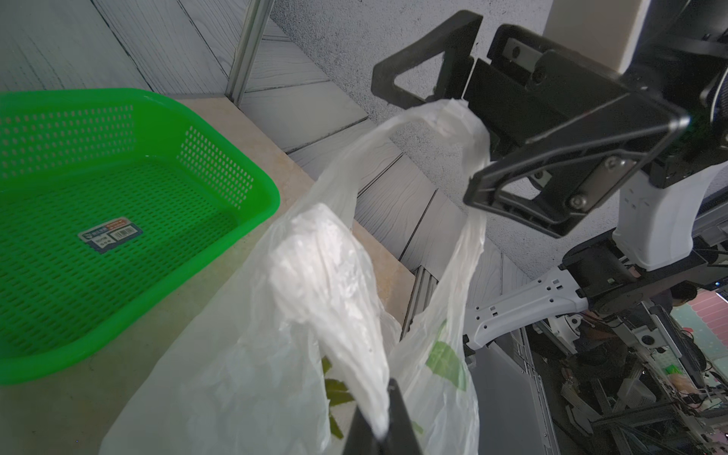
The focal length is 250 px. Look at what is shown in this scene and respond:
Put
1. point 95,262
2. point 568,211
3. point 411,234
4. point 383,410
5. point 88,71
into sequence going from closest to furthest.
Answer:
point 383,410
point 568,211
point 95,262
point 88,71
point 411,234

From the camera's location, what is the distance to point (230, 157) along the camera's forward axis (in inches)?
17.16

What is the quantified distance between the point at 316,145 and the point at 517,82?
648mm

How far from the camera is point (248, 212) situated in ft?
1.516

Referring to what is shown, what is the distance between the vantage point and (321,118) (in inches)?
27.63

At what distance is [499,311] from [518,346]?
611 millimetres

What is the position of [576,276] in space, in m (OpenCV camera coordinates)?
(0.314, 0.051, 0.393)

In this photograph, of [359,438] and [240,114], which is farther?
[240,114]

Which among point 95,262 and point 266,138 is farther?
point 266,138

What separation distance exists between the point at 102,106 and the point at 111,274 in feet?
0.712

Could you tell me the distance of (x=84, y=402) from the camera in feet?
0.818

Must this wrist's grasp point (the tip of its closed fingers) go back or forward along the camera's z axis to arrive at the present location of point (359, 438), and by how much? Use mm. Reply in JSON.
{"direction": "back", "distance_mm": 30}

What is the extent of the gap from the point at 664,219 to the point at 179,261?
615mm

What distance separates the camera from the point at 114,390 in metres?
0.266

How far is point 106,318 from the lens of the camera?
11.44 inches

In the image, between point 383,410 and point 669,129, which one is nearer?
point 383,410

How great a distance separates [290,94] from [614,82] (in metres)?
0.724

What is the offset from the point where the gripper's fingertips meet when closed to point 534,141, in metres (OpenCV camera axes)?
(0.067, -0.089, 0.010)

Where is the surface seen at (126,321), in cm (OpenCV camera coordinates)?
(-22.8, 6.9, 23.5)

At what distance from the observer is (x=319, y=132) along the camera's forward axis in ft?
2.355

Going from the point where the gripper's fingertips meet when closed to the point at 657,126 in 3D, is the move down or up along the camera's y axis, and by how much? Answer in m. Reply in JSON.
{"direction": "up", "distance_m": 0.093}

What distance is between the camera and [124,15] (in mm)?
423

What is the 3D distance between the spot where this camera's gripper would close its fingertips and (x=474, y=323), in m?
0.411

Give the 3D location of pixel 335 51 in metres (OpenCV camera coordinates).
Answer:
(-0.094, -0.446, 0.639)

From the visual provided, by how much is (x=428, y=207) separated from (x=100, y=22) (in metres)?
0.741

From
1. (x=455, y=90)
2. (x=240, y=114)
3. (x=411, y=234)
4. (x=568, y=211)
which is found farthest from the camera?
(x=411, y=234)

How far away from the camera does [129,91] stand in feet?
1.215
